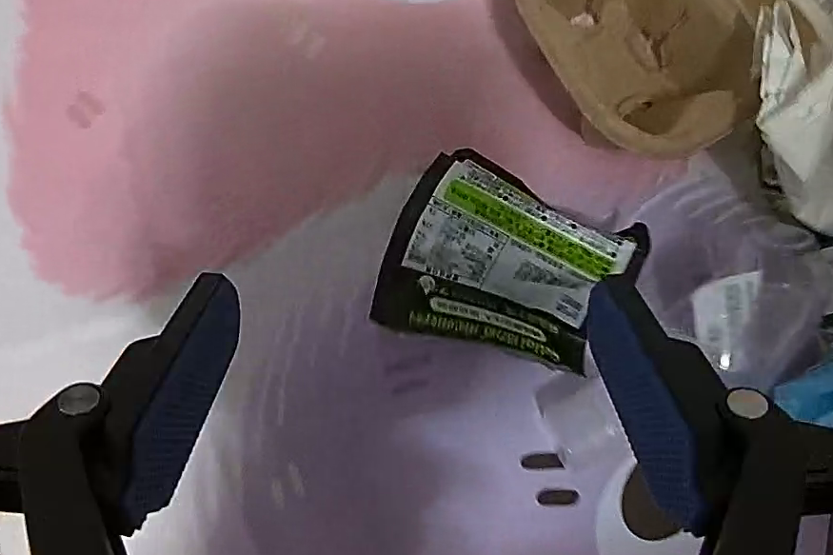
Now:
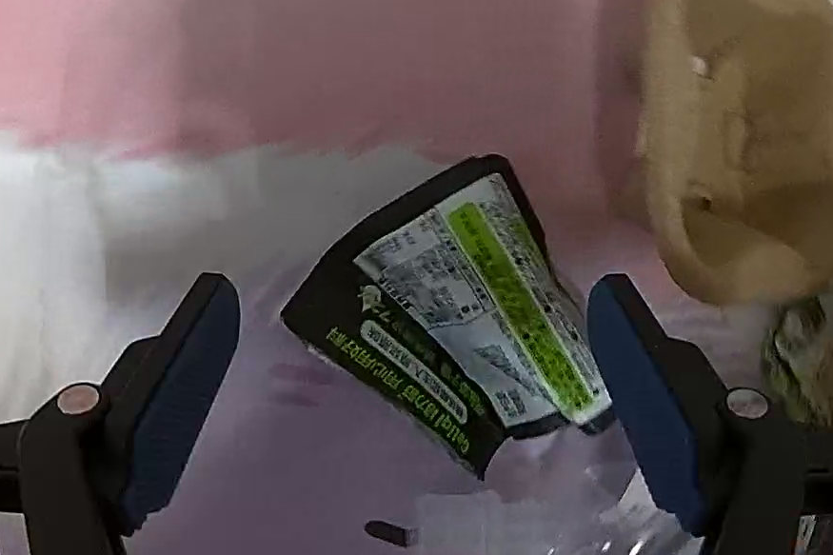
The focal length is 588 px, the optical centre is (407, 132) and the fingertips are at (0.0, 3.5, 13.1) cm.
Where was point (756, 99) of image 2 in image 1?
[640, 15]
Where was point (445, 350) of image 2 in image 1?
[500, 296]
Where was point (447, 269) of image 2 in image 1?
[463, 230]
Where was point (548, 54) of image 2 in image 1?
[467, 67]
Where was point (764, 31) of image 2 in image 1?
out of view
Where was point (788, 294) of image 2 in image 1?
[727, 125]
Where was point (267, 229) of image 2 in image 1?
[333, 271]
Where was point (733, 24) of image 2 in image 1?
out of view
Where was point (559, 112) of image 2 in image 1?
[494, 100]
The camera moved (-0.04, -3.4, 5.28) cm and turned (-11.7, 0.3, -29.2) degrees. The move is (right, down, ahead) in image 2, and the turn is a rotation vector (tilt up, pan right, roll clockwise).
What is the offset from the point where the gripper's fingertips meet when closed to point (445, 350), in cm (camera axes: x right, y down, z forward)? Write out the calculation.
Same point in image 1: (500, 296)
Lens distortion: small
With the camera's turn undone = (500, 296) rotated by (11.7, -0.3, 29.2) degrees = (434, 199)
Shift in y = 199 - 350 = -151 px
Pixels from centre = 199 - 132 = 67 px
Depth = (focal length * move down - pixels from centre * move ahead) / shift = (588 * (-3.4) - 67 * 5.28) / (-151) = (-1999.2 - 353.76) / (-151) = -2352.96 / (-151) = 15.6 cm
Right of the camera ≈ 1.1 cm
Down from the camera ≈ 6.1 cm
Offset = (right, down, depth) - fingertips = (1.1, 6.1, 15.6) - (0.0, 3.5, 13.1) = (1.1, 2.6, 2.5) cm
Would closing now pinch that exact spot? no
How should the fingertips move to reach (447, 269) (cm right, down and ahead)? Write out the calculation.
Same point in image 1: (463, 230)
Lens distortion: small
With the camera's turn undone = (463, 230) rotated by (11.7, -0.3, 29.2) degrees = (435, 128)
Shift in y = 128 - 269 = -141 px
Pixels from centre = 128 - 132 = -4 px
Depth = (focal length * move down - pixels from centre * move ahead) / shift = (588 * (-3.4) - (-4) * 5.28) / (-141) = (-1999.2 - (-21.12)) / (-141) = -1978.08 / (-141) = 14.0 cm
Right of the camera = (x - centre x) * depth / focal length = (447 - 407) * 14.0 / 588 = 1.0 cm
Down from the camera = (y - centre y) * depth / focal length = (269 - 132) * 14.0 / 588 = 3.3 cm
Offset = (right, down, depth) - fingertips = (1.0, 3.3, 14.0) - (0.0, 3.5, 13.1) = (1.0, -0.2, 0.9) cm
Would closing now pinch that exact spot? maybe
